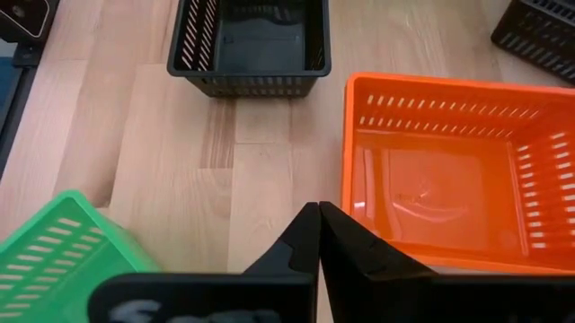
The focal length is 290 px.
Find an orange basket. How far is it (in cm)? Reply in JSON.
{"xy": [458, 180], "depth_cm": 22.0}
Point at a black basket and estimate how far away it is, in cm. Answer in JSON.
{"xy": [250, 48], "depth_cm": 26.1}
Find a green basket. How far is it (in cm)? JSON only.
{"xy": [68, 250], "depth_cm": 19.0}
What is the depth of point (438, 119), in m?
0.21
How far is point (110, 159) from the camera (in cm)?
23.3
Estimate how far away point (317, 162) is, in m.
0.23
